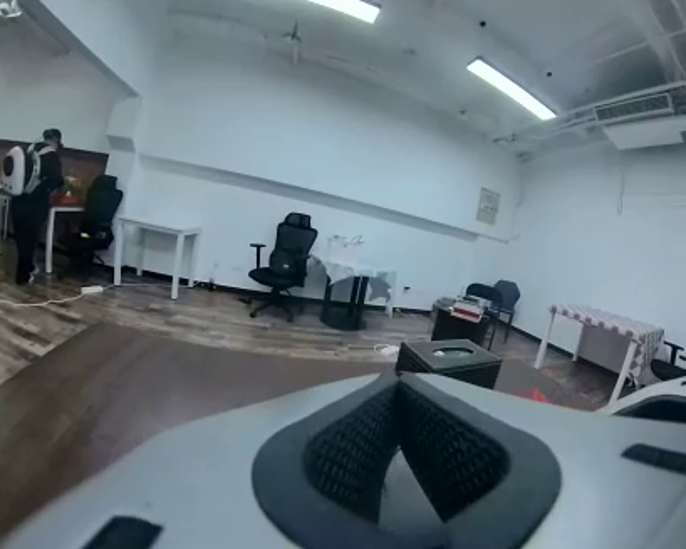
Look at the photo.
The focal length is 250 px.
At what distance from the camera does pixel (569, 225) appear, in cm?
283.9 centimeters
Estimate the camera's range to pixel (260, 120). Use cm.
293.2 centimeters
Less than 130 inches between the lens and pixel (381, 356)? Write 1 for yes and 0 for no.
1
